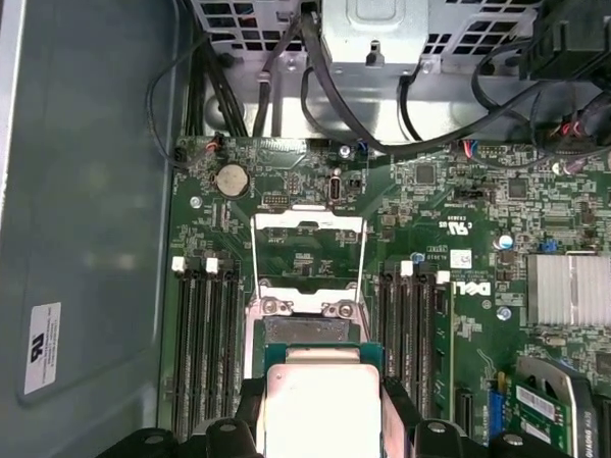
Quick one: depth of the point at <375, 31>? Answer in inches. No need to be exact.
about 7 in
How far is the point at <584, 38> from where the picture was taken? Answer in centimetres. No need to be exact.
about 19 cm
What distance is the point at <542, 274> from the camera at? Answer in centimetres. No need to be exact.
about 24 cm
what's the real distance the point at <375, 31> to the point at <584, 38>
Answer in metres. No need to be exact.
about 0.10 m
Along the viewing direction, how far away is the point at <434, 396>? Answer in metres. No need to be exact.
about 0.24 m
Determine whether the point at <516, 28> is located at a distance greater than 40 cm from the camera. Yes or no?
no
